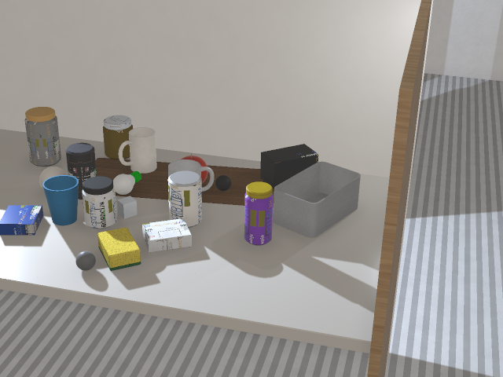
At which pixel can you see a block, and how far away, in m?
(126, 207), 1.728 m

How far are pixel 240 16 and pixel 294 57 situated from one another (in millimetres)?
192

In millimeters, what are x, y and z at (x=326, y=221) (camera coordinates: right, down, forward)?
(167, 72, 1690)

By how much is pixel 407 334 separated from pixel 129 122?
127.4 centimetres

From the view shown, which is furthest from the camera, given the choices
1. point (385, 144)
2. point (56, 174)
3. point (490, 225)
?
point (490, 225)

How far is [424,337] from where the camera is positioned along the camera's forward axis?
2.62 metres

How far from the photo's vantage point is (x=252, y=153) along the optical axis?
2.32 metres

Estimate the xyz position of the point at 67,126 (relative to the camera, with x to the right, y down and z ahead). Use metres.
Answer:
(-0.590, -0.198, 2.447)

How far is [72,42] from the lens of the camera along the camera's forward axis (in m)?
2.31

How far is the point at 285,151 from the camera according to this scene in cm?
190.4

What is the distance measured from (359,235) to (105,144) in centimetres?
73.1

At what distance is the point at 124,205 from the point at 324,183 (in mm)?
483

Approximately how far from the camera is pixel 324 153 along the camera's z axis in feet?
7.42

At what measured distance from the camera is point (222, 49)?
7.211 ft

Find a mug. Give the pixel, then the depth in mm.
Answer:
[141,150], 1913 mm

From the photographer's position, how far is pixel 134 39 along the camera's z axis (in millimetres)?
2253

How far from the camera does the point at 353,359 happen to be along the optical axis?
2.52 metres

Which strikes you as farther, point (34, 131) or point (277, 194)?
point (34, 131)

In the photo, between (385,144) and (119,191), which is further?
(385,144)
